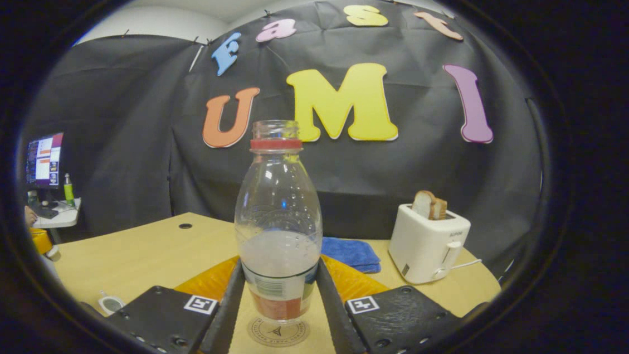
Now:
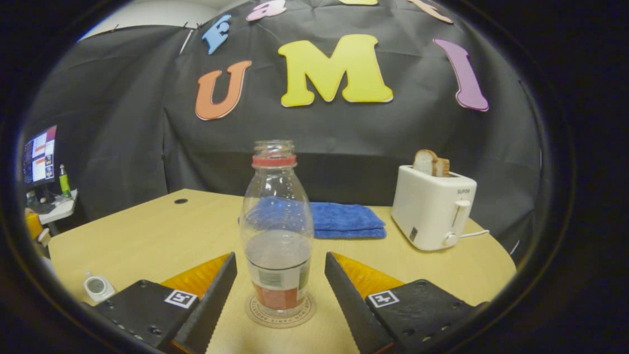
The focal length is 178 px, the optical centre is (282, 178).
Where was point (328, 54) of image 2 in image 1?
[336, 87]
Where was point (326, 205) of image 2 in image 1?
[326, 240]
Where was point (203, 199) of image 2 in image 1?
[207, 225]
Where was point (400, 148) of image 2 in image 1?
[402, 187]
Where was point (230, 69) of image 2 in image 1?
[238, 95]
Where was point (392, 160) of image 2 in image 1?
[393, 199]
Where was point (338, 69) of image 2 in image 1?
[345, 104]
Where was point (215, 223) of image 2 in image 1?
[219, 253]
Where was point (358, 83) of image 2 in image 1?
[364, 120]
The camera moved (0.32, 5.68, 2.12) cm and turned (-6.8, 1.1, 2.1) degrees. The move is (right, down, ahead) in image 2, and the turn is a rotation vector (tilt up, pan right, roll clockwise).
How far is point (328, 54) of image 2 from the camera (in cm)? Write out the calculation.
Match in image 1: (336, 87)
Lens distortion: too large to triangulate
Depth by eye ~ 43.3 cm
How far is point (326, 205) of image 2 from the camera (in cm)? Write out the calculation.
Match in image 1: (326, 240)
Lens distortion: too large to triangulate
Depth by eye ~ 48.8 cm
